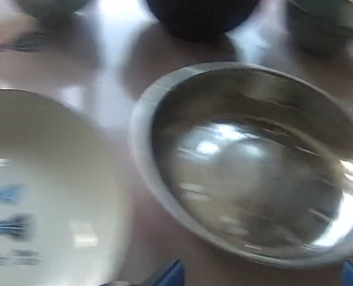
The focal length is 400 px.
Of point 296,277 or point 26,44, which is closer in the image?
point 296,277

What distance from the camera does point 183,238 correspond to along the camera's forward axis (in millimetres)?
260

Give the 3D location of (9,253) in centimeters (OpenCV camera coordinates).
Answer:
(-10.5, 6.3, 22.5)

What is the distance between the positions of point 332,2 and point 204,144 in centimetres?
30.2

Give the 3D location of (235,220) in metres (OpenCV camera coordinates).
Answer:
(0.039, 0.053, 0.269)

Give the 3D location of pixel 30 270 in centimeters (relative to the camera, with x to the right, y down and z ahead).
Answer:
(-8.9, 7.2, 22.0)

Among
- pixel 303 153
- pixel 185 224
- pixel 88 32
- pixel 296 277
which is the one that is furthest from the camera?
pixel 88 32

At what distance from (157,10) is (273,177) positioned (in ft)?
0.675

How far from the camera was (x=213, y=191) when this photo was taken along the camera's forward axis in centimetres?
28.4

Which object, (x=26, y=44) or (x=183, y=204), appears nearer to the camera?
(x=183, y=204)

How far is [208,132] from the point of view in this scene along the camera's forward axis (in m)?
0.319

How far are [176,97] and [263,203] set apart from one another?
103mm

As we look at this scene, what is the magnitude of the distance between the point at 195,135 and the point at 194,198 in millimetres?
58

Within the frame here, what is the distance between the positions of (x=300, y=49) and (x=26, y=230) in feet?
1.188

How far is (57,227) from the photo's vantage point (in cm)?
24.4

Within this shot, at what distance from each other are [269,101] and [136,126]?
0.128m

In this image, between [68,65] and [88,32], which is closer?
[68,65]

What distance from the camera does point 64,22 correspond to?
394mm

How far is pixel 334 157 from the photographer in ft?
1.042

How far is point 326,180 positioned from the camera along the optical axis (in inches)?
11.93

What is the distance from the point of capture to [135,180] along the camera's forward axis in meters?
0.288

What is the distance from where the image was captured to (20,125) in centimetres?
27.5

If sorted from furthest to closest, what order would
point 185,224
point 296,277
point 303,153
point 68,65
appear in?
1. point 68,65
2. point 303,153
3. point 296,277
4. point 185,224
